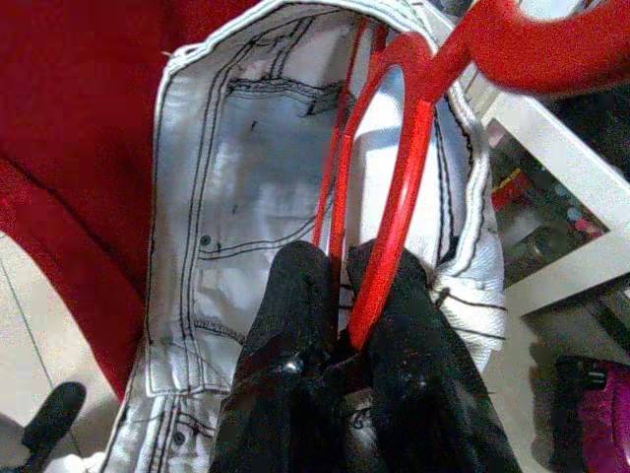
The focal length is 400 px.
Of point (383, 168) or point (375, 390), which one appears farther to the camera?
point (383, 168)

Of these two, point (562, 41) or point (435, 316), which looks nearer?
point (562, 41)

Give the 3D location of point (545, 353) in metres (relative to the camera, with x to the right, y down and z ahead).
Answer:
(0.526, 0.276, 0.899)

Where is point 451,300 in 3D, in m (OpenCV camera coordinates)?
(0.027, 0.013, 0.077)

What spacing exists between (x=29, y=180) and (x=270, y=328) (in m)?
0.206

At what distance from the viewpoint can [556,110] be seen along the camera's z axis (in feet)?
1.922

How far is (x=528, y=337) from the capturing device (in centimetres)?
91.0

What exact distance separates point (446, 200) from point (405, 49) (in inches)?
1.33

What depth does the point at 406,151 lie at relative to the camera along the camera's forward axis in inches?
2.60

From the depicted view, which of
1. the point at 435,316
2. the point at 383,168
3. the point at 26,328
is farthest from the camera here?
the point at 26,328

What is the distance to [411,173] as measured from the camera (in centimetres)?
6.6

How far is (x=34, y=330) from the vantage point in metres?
0.763

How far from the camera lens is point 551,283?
71.8 cm

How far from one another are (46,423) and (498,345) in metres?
0.749

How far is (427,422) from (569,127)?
66.2cm

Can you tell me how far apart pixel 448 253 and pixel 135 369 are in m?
0.228

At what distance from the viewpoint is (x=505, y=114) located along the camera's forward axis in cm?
62.0

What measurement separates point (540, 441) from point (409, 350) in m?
0.987

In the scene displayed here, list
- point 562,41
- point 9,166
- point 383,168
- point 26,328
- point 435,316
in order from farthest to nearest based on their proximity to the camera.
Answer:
1. point 26,328
2. point 9,166
3. point 383,168
4. point 435,316
5. point 562,41

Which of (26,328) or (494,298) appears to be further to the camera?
(26,328)

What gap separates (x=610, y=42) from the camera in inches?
1.74

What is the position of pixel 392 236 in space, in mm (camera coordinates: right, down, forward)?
(13, 1, 68)

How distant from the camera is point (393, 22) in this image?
0.092 meters
